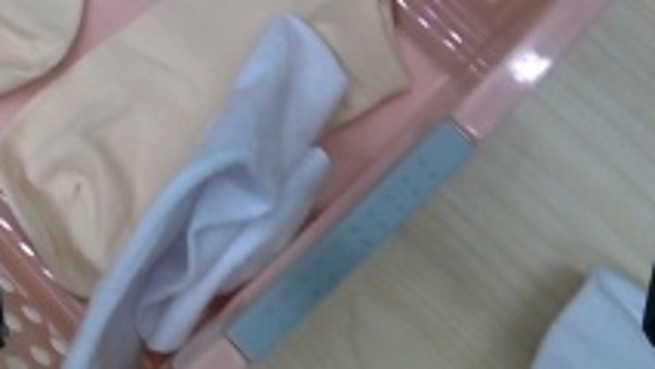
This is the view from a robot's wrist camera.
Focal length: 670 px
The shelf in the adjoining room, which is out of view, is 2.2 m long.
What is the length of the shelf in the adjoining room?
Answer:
The shelf in the adjoining room is 2.2 m long.
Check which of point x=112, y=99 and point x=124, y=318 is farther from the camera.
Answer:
Point x=112, y=99
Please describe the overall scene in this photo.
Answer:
A pink plastic basket with a blue-grey section on its rim holds beige and pale blue fabric items that resemble socks. Another pale fabric item lies outside the basket on a light wood-grained surface. The image is somewhat blurry, and dark parts are partly visible at the left and right edges.
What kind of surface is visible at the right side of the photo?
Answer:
A light, wood-grained surface.
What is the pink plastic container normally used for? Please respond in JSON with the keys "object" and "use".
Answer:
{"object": "pink plastic basket", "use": "holding and storing items"}
